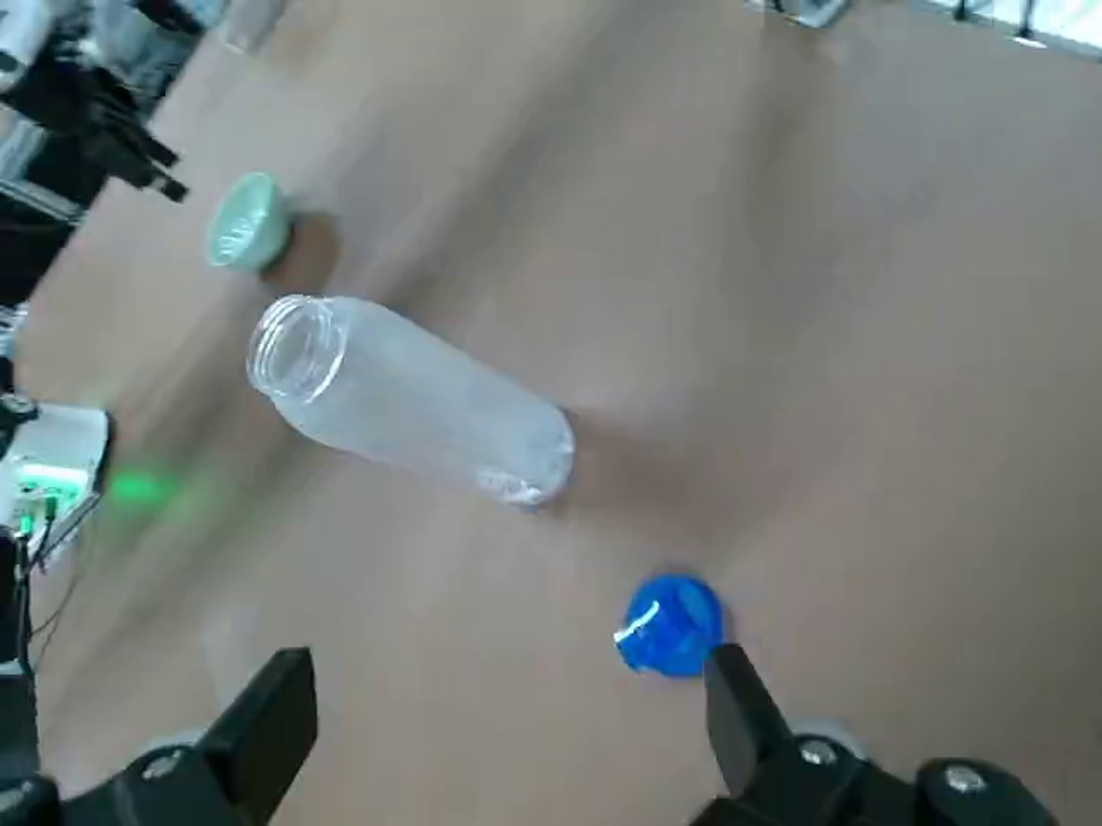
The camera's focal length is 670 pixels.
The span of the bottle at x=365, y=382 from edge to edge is 82 mm.
